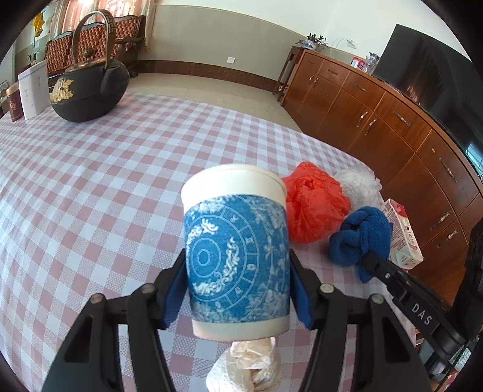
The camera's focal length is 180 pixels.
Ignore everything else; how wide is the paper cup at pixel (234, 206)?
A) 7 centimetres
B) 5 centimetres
B

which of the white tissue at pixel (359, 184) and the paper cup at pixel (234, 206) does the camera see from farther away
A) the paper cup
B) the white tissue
B

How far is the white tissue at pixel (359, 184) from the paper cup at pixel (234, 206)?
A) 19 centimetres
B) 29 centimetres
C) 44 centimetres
A

